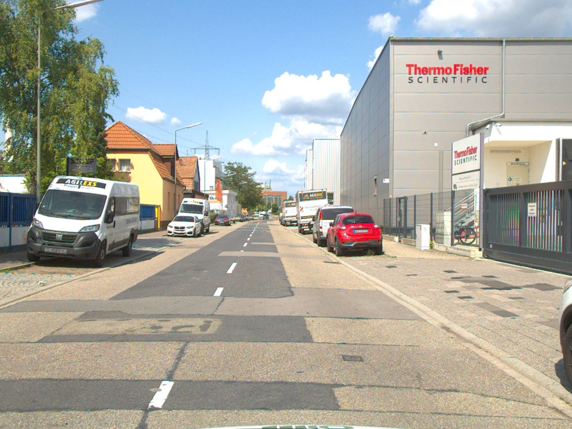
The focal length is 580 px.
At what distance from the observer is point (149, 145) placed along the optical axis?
49.4m

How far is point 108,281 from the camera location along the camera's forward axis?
1269cm

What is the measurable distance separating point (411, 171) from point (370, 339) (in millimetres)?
25819

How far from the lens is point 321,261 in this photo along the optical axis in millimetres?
19381

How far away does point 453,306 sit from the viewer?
960cm

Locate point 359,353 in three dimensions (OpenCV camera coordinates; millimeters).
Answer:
(808, 1453, 6353)

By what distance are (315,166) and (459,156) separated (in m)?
54.3

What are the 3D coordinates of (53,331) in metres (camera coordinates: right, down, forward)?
(-3.00, 1.44, 7.42)

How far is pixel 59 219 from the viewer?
15850 millimetres

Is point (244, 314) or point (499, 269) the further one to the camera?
point (499, 269)

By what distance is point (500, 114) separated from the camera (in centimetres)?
3181

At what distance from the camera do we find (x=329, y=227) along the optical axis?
91.3 ft

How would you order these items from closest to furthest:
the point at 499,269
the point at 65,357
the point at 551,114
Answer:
the point at 65,357 → the point at 499,269 → the point at 551,114

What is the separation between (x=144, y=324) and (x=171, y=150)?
1784 inches

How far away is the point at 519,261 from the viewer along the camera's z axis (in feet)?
55.0

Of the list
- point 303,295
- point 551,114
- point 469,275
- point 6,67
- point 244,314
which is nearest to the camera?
point 244,314

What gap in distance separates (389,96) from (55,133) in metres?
18.3

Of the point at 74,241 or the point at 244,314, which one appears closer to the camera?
the point at 244,314

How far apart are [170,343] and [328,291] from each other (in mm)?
5329

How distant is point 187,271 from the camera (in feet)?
48.7

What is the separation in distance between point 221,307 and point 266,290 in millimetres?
2396

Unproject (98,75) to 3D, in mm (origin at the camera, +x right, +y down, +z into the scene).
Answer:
(-7365, -5216, 22578)
